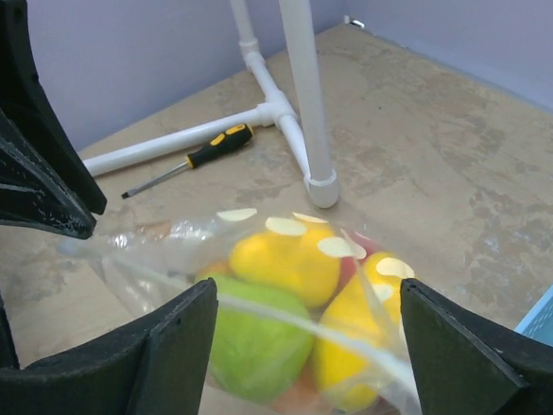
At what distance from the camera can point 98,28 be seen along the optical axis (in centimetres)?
63.3

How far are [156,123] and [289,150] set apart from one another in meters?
0.247

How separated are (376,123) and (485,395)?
1.824ft

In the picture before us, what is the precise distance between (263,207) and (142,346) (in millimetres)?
438

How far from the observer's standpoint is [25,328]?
18.44 inches

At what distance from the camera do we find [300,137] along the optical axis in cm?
55.9

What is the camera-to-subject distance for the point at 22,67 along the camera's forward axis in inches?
8.64

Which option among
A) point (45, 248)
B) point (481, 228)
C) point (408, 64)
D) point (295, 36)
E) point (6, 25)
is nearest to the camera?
point (6, 25)

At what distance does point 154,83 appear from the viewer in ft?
2.362

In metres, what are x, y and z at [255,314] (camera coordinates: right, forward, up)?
(-0.012, 0.251, -0.065)

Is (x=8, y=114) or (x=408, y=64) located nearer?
(x=8, y=114)

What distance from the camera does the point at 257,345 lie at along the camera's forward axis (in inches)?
9.68

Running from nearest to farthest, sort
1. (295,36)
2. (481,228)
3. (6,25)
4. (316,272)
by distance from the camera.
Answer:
(6,25), (316,272), (295,36), (481,228)

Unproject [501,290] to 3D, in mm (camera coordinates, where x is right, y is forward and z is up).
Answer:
(223, 386, -83)

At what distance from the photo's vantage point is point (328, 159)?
0.444m

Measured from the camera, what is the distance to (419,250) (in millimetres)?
436

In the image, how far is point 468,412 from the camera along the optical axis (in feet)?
0.268

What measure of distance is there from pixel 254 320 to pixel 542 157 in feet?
1.464

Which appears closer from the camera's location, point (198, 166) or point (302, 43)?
point (302, 43)

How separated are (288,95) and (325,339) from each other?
50.8 cm

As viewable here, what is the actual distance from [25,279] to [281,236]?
1.283 ft

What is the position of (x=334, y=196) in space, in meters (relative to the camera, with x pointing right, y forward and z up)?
(0.069, 0.480, 0.013)

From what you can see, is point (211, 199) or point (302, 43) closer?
point (302, 43)
